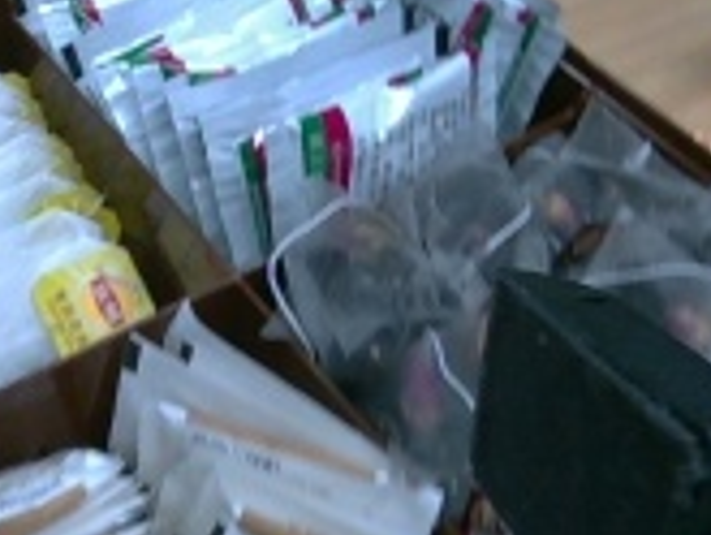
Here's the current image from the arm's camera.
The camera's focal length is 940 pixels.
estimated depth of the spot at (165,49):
11 inches.
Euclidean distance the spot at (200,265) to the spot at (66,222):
2 inches.
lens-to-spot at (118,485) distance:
8 inches.
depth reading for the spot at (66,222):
10 inches.
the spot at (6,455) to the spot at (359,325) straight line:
4 inches.
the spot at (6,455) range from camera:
8 inches.
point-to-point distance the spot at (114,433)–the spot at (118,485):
1 inch.
